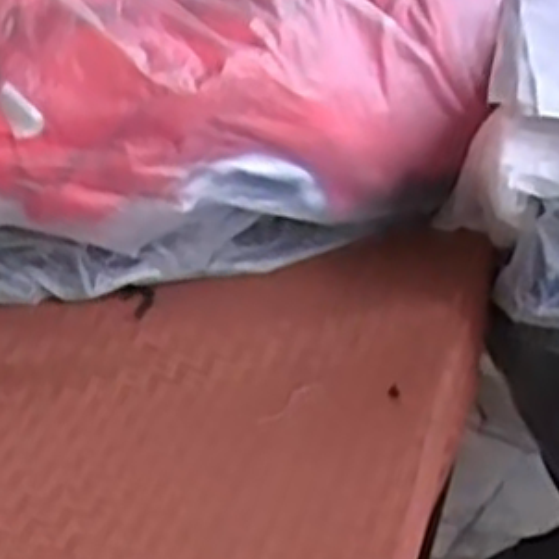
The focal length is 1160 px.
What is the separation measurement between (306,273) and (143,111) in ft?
0.65

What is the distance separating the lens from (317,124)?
74.7 centimetres

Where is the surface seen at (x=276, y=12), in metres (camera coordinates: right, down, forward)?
(-0.002, -0.171, 0.737)

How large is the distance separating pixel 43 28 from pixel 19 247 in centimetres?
15.8

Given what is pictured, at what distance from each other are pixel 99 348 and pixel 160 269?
2.92 inches

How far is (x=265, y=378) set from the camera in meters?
0.76

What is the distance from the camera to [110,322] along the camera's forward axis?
2.501ft

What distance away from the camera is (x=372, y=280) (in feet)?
2.73

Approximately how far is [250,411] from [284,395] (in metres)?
0.03

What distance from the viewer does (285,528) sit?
2.160 feet

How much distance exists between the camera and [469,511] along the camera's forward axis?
136.6 centimetres

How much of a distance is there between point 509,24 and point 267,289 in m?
0.28

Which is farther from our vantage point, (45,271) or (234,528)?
(45,271)

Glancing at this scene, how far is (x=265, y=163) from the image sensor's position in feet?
2.45

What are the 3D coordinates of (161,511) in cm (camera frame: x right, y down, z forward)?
(-6.7, 13.1, 66.0)

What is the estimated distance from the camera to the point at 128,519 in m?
0.65

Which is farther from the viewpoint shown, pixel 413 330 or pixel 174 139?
pixel 413 330

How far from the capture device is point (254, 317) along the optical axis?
0.78m

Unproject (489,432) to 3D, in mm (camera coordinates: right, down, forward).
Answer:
(225, 164, 1302)

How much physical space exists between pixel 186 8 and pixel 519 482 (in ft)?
2.62

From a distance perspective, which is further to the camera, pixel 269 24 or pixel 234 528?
pixel 269 24
